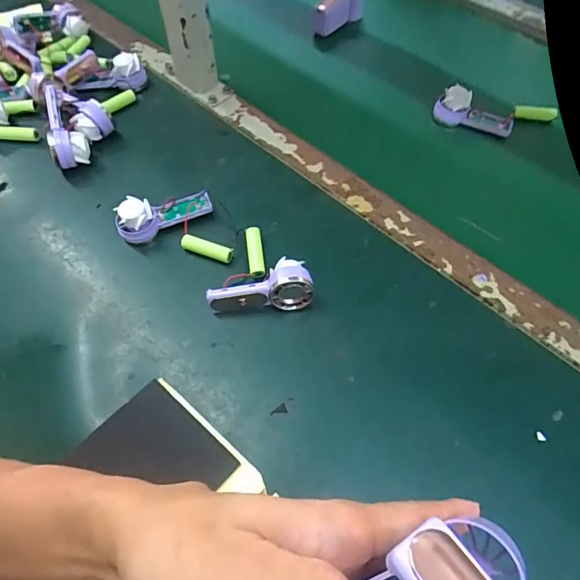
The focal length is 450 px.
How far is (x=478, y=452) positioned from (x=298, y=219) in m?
0.270

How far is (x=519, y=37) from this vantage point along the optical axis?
670 millimetres

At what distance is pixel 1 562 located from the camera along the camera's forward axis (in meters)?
0.226

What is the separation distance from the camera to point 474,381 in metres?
0.373

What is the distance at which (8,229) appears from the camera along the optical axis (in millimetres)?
488

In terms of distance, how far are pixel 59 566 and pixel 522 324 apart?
38.4 cm

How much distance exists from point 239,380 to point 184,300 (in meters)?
0.098

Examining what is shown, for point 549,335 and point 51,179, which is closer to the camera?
point 549,335

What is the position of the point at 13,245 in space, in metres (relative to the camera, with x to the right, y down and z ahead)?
(-0.293, -0.047, 0.477)

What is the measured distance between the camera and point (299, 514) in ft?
0.598

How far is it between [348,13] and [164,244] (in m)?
0.453

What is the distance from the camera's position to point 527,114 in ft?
1.778

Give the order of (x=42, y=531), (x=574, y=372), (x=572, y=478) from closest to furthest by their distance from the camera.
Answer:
1. (x=42, y=531)
2. (x=572, y=478)
3. (x=574, y=372)

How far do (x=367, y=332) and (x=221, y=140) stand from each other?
294 millimetres

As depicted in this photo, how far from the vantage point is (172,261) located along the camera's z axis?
0.450m

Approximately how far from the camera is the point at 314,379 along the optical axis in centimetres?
38.0

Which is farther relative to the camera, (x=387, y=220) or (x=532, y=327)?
(x=387, y=220)

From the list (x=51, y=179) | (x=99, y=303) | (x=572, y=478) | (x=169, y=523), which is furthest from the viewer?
(x=51, y=179)

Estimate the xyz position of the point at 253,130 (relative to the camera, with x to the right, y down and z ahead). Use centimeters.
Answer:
(-4.4, -18.9, 53.4)

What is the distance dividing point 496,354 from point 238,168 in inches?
13.11

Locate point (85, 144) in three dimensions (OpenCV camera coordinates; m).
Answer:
(-0.229, -0.163, 0.504)

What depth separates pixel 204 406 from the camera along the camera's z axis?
0.368 metres

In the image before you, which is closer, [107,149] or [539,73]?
[107,149]
